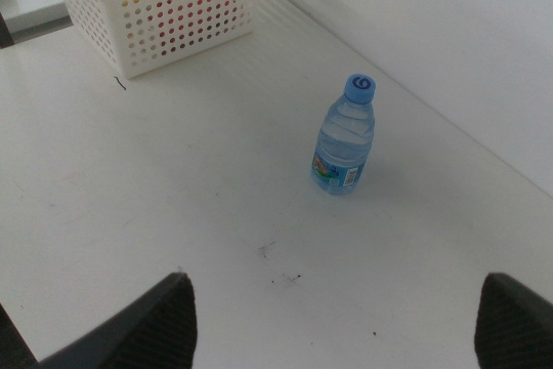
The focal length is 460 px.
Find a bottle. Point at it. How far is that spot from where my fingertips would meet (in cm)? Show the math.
Where the fingertips would meet: at (334, 312), depth ~ 11.9 cm
Bottle: at (345, 136), depth ~ 50.8 cm
Forward = object depth - fingertip depth = 50.8 - 11.9 = 38.9 cm
Right of the fingertips ~ 3.7 cm
Down from the fingertips ~ -8.7 cm
Total distance = sqrt(forward**2 + right**2 + down**2) = sqrt(38.9**2 + 3.7**2 + (-8.7)**2) = 40.0 cm
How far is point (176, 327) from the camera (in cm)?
10.6
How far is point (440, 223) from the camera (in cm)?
59.7
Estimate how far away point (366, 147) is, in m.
0.524
